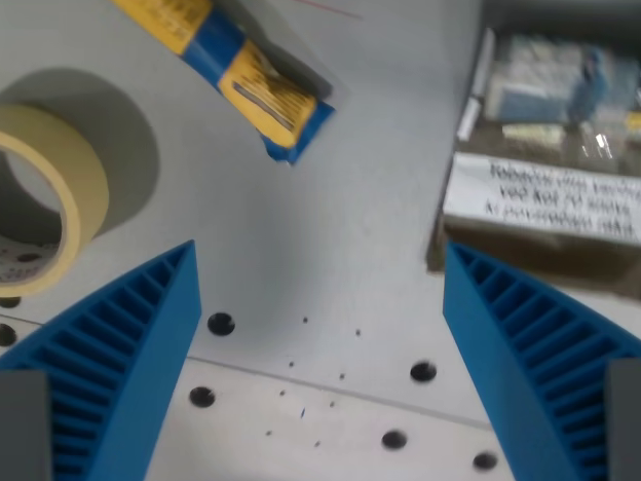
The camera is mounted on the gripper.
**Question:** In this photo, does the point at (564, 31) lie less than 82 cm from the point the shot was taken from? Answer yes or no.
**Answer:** Yes.

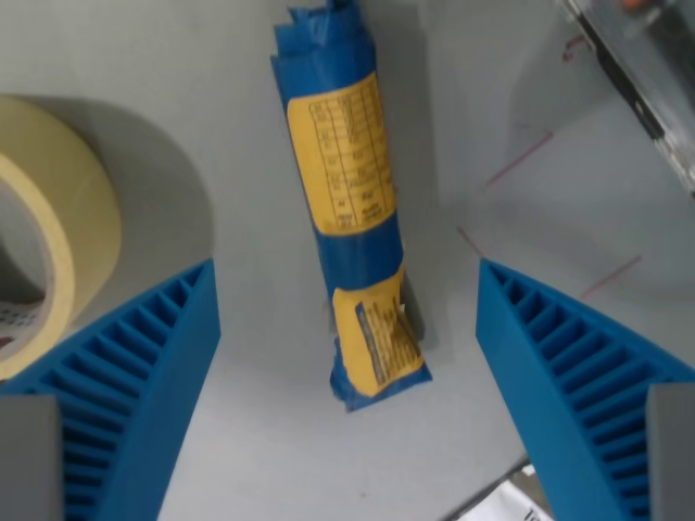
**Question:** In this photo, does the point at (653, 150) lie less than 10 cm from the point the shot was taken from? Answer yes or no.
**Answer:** No.

